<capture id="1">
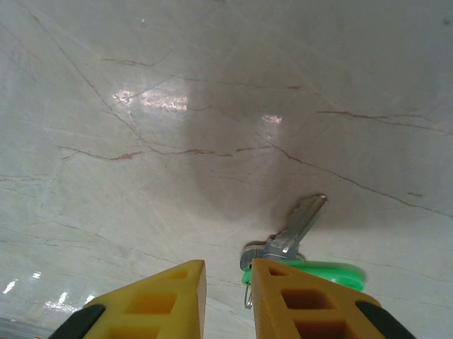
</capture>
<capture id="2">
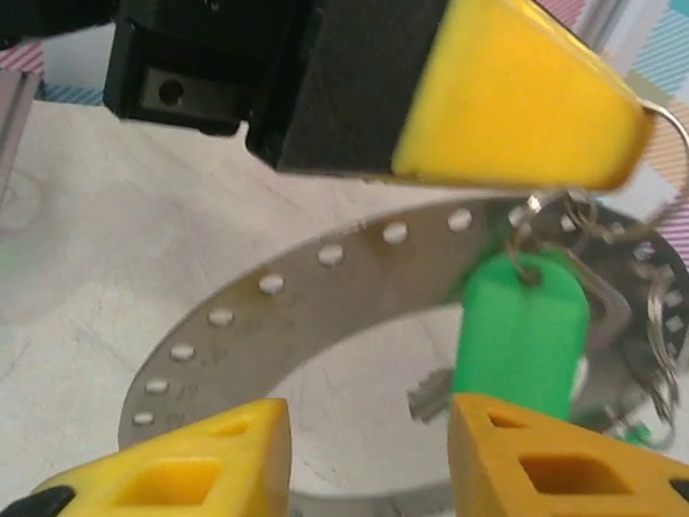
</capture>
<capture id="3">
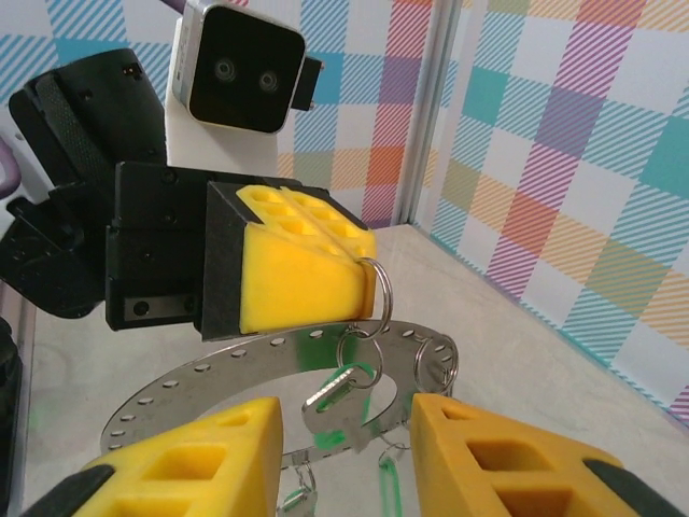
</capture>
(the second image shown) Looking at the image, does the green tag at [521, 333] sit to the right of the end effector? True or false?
true
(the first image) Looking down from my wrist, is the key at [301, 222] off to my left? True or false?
false
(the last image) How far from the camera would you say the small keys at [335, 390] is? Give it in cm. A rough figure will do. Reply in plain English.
The camera is separated from the small keys at [335, 390] by 13 centimeters.
